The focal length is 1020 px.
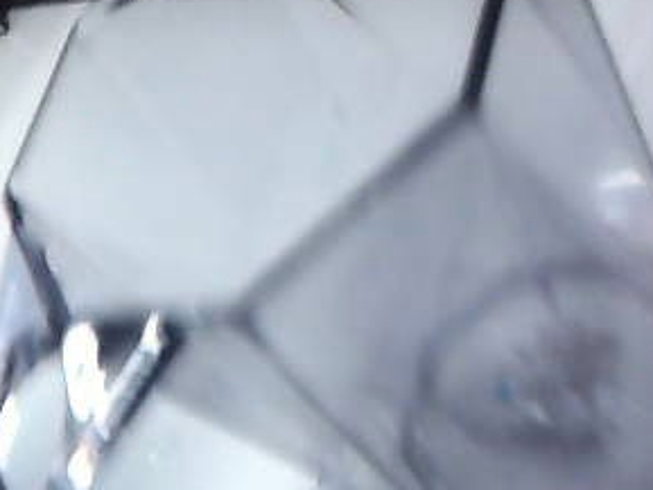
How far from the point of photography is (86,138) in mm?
160

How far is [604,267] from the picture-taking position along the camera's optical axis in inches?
5.31

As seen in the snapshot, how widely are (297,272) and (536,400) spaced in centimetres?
5.2

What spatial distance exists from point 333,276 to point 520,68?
0.097ft

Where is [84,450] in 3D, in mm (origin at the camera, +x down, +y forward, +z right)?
(25, 120, -29)

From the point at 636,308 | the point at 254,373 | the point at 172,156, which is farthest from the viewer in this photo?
the point at 172,156

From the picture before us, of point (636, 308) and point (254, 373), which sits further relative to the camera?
point (636, 308)

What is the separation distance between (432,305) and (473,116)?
0.083 ft

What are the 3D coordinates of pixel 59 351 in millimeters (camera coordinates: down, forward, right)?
(13, 127, -34)

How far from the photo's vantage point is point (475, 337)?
0.424 feet

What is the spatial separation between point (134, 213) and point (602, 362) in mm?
75

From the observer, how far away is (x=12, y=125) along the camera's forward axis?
0.383 m

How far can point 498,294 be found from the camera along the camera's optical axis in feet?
0.411

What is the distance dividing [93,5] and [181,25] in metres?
0.244

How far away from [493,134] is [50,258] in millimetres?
65

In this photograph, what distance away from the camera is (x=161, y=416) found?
0.256m

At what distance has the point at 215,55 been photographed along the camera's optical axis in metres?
0.173

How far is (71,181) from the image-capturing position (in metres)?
0.156

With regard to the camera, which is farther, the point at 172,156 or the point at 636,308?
the point at 172,156

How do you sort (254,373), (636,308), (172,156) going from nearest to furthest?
(254,373)
(636,308)
(172,156)

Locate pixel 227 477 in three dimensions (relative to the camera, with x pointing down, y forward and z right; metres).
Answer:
(0.054, 0.233, -0.023)

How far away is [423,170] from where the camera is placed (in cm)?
10.5
